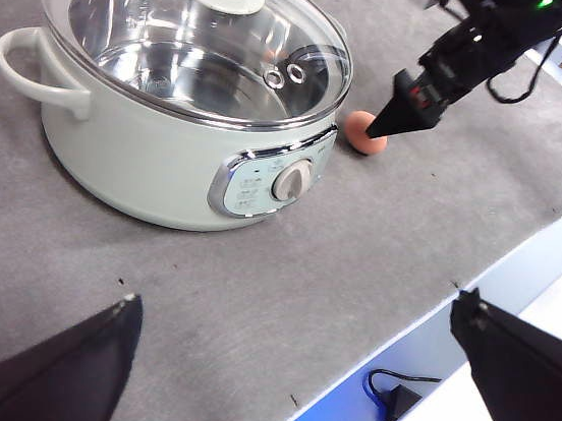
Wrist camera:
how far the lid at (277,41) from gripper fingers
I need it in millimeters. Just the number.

314

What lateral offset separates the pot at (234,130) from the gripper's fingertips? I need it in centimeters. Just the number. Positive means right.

-4.2

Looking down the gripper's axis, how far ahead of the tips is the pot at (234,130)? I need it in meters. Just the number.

0.184

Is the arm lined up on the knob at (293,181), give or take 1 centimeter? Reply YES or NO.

NO

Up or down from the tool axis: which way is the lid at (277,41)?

up

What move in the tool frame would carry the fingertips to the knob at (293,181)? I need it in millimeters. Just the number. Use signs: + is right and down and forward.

(-5, 28, 227)

